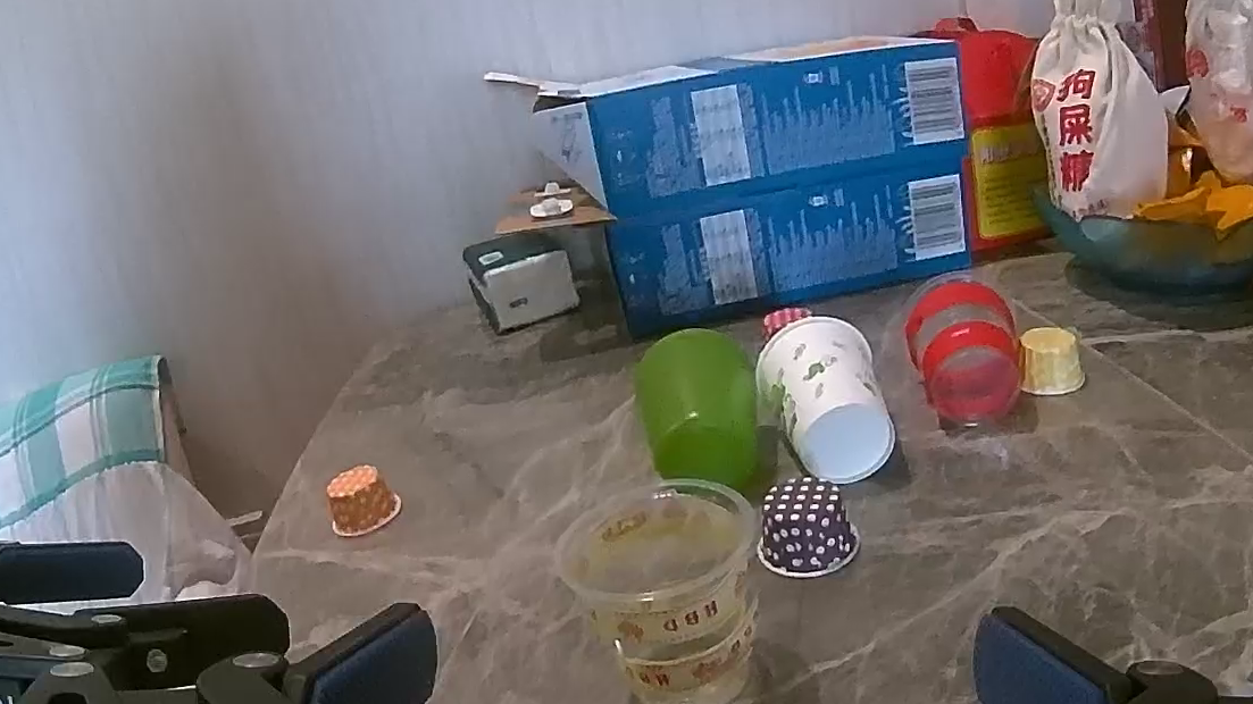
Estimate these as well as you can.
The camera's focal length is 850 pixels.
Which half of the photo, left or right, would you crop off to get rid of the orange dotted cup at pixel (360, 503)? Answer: left
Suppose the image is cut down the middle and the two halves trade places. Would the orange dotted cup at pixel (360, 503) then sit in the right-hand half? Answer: yes
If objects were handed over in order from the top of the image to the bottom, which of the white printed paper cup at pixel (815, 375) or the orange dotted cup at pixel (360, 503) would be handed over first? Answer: the white printed paper cup
